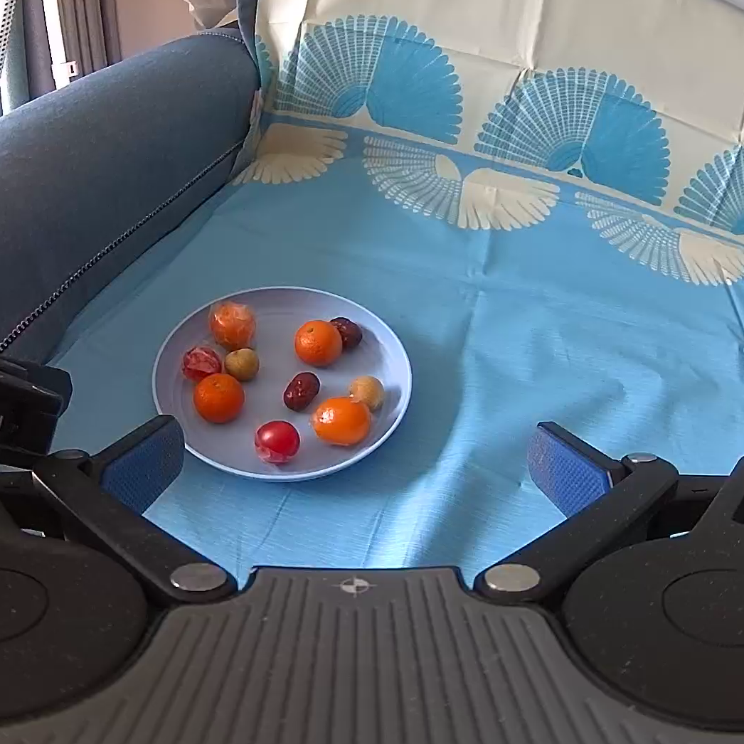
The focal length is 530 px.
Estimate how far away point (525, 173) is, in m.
0.693
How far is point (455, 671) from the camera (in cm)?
4.3
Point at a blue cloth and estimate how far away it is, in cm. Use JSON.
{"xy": [533, 323], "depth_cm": 49.2}
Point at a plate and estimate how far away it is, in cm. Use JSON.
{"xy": [280, 307], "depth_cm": 47.0}
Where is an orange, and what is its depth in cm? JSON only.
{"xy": [316, 343], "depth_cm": 42.1}
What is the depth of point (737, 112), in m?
0.561
